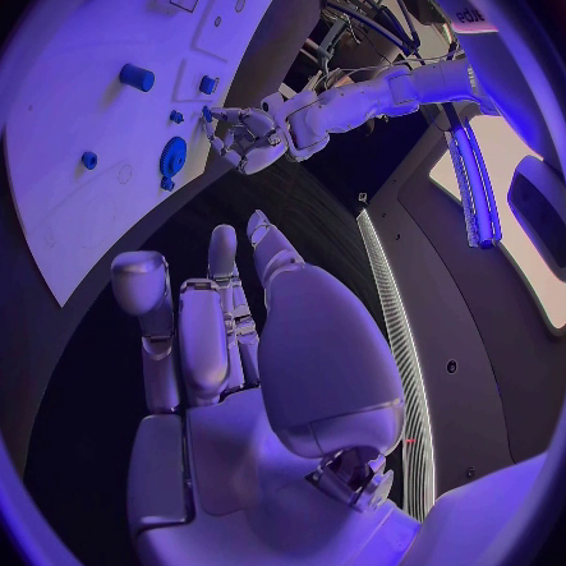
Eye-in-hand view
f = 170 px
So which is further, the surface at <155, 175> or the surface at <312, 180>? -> The surface at <312, 180>.
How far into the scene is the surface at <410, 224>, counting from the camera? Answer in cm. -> 178cm.
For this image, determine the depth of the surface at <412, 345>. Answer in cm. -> 124cm.
